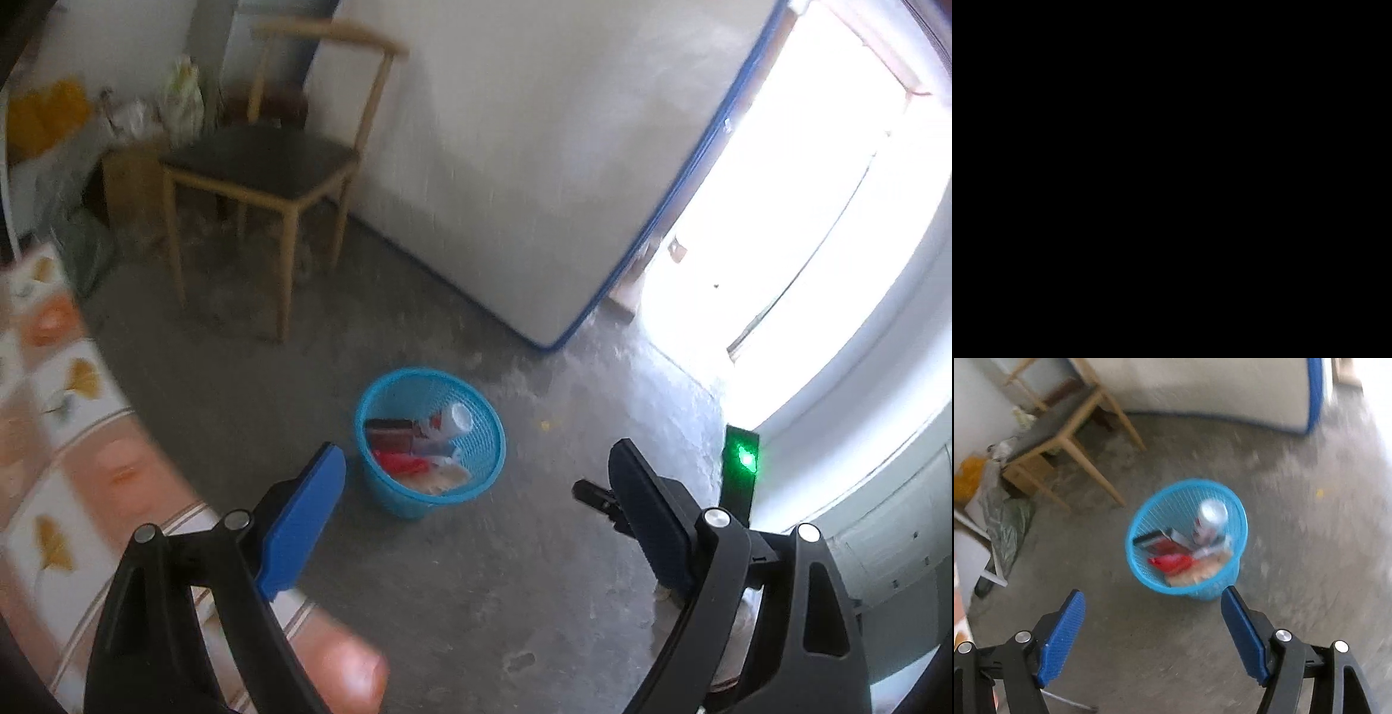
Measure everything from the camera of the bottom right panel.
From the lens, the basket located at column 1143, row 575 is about 0.41 m away.
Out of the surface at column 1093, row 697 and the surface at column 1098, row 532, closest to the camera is the surface at column 1093, row 697.
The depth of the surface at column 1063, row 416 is 0.57 m.
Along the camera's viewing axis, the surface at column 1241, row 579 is 0.55 m out.
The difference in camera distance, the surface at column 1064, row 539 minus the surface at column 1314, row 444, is 0.26 m.
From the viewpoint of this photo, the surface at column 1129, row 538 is 0.46 m away.
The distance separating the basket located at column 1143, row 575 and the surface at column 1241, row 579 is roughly 0.28 m.
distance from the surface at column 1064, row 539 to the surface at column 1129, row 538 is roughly 0.60 m
